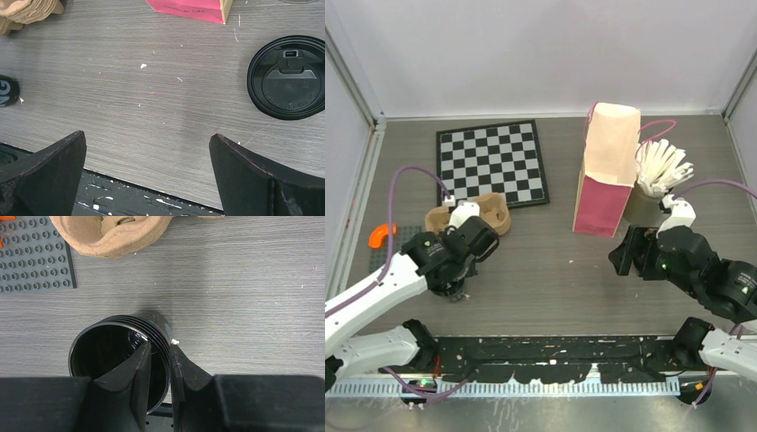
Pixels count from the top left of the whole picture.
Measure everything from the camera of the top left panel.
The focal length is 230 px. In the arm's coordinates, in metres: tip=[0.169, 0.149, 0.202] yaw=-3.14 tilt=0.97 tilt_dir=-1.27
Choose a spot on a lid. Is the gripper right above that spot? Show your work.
Lid: at (295, 77)
Spot straight below the gripper: (201, 128)
Offset right in the picture ≈ 0.113 m
Offset up in the picture ≈ 0.060 m
Picture right, in the arm's axes = (cos(yaw), sin(yaw)) = (cos(-3.14), sin(-3.14)) = (-1.000, -0.002)
Picture up, in the arm's axes = (-sin(yaw), cos(yaw)) = (0.002, -1.000)
Move = offset right × picture right + offset up × picture up = 0.113 × (-1.000, -0.002) + 0.060 × (0.002, -1.000) = (-0.113, -0.060) m
Goal = tip + move = (0.169, 0.149) + (-0.113, -0.060) = (0.056, 0.089) m
Distance to move = √((-0.113)² + (-0.060)²) = 0.128 m
Lined up (within 0.02 m)? 0.128 ≥ 0.02, so no
